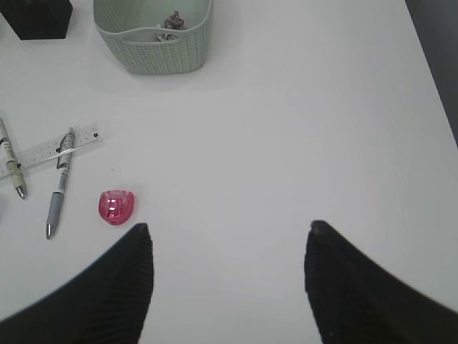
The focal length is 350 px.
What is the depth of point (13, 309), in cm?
38.4
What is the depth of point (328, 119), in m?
0.479
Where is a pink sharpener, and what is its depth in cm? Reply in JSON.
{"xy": [115, 207], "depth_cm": 41.1}
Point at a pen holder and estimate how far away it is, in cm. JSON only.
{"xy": [36, 18], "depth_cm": 52.3}
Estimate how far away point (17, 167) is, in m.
0.449
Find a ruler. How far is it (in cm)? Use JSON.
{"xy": [43, 151], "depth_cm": 46.1}
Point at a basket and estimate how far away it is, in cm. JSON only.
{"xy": [154, 53], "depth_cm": 46.4}
